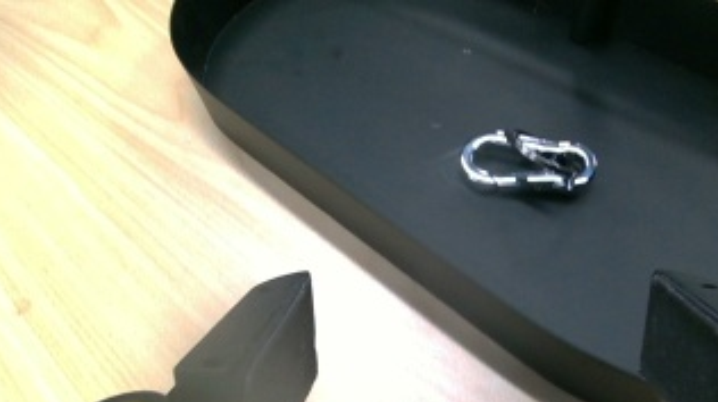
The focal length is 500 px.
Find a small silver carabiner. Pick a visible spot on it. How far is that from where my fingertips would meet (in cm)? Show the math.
Where the fingertips would meet: at (474, 300), depth ≈ 11.2 cm
Small silver carabiner: at (564, 162), depth ≈ 18.4 cm
Ahead = object depth − fingertip depth = 18.4 − 11.2 = 7.2 cm
Right of the fingertips ≈ 3.9 cm
Down from the fingertips ≈ -4.7 cm
Distance = √(ahead² + right² + down²) = √(7.2² + 3.9² + (-4.7)²) = 9.4 cm
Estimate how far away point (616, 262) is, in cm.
16.5
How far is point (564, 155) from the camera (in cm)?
18.3
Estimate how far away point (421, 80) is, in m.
0.21
